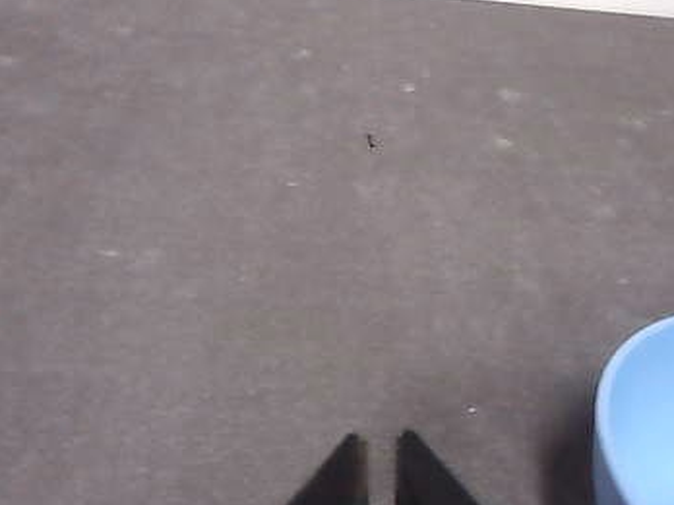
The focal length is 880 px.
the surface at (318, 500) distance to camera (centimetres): 10
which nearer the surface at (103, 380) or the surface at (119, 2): surface at (103, 380)
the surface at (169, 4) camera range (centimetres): 63
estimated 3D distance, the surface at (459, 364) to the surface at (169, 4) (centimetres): 41
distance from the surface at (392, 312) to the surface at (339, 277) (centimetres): 3
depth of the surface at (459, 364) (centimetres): 33
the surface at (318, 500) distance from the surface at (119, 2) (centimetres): 58
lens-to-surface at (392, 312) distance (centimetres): 35
